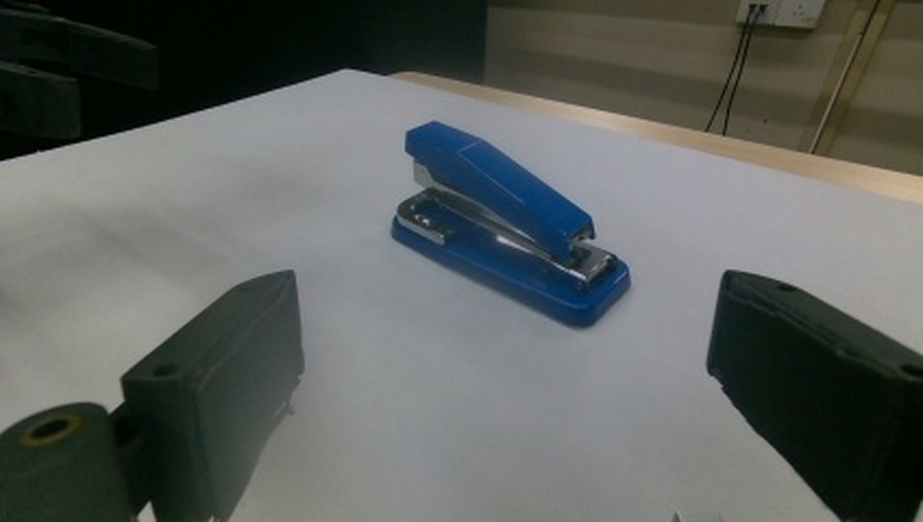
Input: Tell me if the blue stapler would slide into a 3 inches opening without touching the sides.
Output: Yes
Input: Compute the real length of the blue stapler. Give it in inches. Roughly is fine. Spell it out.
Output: Five inches
